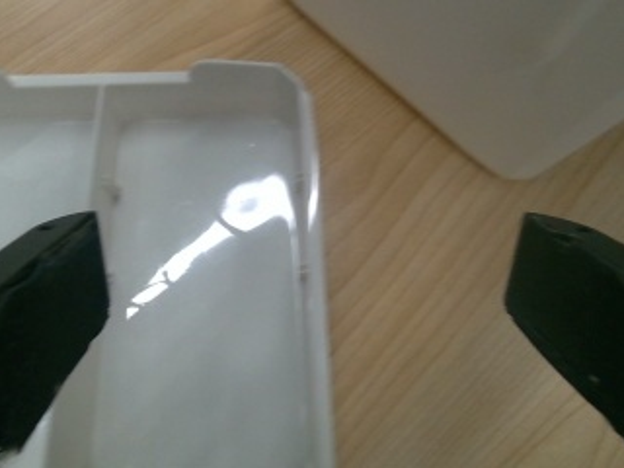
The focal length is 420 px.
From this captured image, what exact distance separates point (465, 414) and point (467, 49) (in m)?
0.137

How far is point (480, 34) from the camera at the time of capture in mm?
146

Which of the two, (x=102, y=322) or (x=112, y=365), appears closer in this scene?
(x=102, y=322)

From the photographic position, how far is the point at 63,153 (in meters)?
0.182

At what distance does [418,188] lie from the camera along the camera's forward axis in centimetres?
19.2

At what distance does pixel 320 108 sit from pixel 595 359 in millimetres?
156

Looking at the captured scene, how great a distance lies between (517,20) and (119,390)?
7.41 inches

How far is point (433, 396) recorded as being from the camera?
0.169 metres

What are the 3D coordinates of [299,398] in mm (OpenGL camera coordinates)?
(-5, -64, -164)

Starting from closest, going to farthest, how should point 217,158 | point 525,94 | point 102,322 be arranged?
point 102,322, point 525,94, point 217,158

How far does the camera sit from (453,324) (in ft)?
0.582

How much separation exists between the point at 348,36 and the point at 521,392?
17.0cm

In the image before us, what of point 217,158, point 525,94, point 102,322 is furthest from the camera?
point 217,158

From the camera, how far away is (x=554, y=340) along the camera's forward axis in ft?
0.267

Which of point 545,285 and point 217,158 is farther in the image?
point 217,158

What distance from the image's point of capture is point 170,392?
0.159m

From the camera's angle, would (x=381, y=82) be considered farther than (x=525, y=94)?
Yes

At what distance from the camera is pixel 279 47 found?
20.8cm

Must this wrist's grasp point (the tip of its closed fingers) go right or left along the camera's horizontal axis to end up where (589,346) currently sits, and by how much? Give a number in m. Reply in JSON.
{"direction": "right", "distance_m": 0.045}

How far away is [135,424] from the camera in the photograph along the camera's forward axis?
0.509 feet

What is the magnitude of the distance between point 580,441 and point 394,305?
0.280 feet

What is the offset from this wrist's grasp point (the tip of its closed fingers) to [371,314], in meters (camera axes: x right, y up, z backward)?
(0.022, -0.027, -0.063)

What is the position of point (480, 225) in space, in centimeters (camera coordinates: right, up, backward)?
(7.3, 0.4, -19.0)

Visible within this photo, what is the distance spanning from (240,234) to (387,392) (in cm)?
8.7

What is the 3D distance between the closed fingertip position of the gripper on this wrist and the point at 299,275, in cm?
6.6

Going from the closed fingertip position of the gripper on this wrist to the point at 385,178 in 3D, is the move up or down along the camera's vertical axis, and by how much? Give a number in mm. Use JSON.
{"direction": "up", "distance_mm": 31}

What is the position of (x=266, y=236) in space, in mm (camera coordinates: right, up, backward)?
(-20, -1, -181)
